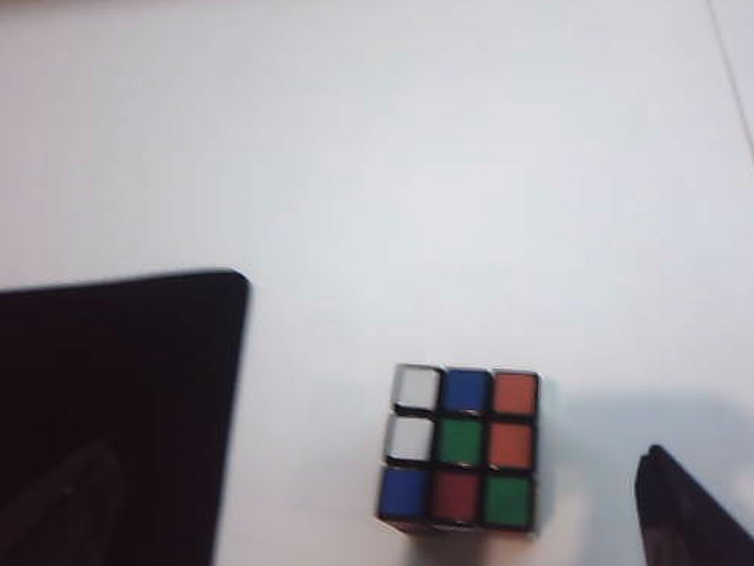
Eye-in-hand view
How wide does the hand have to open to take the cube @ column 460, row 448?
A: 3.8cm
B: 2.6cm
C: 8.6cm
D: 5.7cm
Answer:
D
